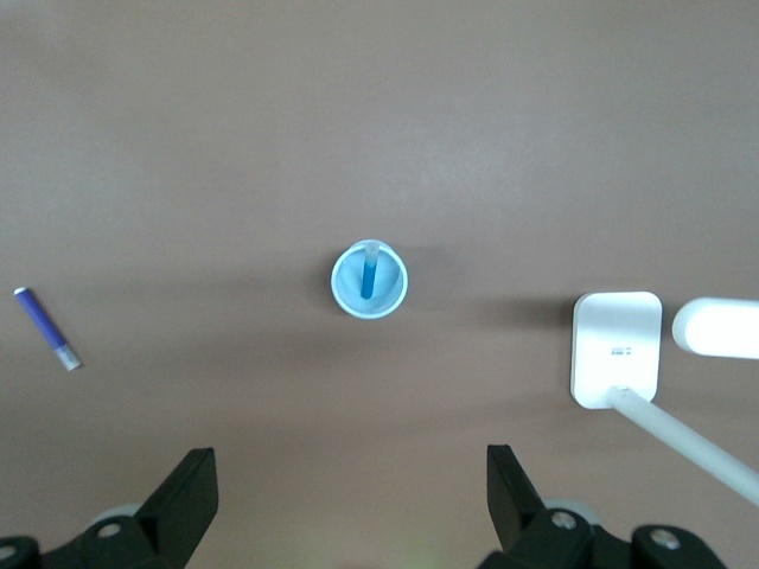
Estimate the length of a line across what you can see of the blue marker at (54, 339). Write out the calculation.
Physical span ≈ 13.1 cm
Edge pixels: (19, 288), (74, 367)
Span in pixels = √((74 - 19)² + (367 - 288)²) = 96 px
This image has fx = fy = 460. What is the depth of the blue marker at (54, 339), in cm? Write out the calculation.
Depth = focal length · physical span / span in pixels = 460 · 13.1 / 96 = 62.8 cm
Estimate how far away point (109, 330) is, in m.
0.649
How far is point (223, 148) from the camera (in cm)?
61.0
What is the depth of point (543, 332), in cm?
64.9
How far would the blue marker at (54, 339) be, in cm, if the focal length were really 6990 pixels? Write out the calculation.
Depth = focal length · physical span / span in pixels = 6990 · 13.1 / 96 = 953.8 cm
